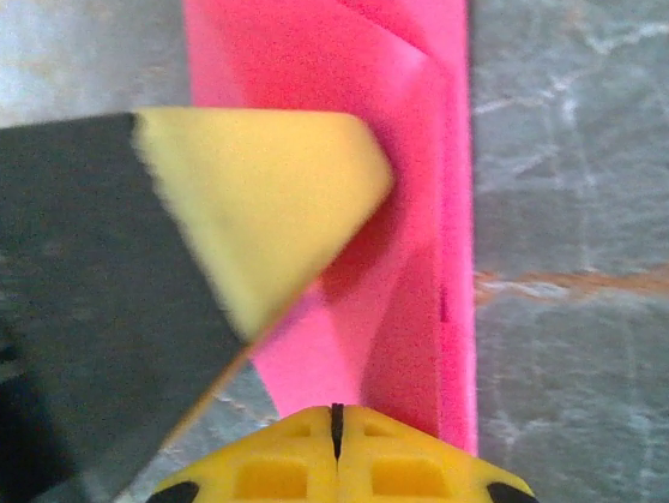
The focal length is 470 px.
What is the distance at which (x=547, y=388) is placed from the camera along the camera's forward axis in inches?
2.93

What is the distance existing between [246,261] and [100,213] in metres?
0.021

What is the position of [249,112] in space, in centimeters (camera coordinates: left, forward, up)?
(1.3, 7.1, 2.1)

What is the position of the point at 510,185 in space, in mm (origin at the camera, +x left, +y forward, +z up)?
(-28, 74, 10)

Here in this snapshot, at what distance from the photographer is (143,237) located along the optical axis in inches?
2.51

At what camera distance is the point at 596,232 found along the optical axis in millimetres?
66

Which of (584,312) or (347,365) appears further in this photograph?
(347,365)

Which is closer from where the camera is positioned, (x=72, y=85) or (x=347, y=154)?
(x=347, y=154)

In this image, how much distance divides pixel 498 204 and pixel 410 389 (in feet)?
0.125

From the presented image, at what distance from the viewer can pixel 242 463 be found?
7.0 cm

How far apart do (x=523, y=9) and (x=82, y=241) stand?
0.235 feet

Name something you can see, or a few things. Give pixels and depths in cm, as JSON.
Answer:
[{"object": "creased paper", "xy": [415, 186], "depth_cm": 8.2}]

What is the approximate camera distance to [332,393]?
0.107 m

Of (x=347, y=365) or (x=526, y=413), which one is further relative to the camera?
(x=347, y=365)

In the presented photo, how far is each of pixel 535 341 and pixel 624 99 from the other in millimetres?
38

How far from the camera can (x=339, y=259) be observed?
9.7 centimetres

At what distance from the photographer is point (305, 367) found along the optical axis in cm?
11.5

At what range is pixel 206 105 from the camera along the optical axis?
134 mm
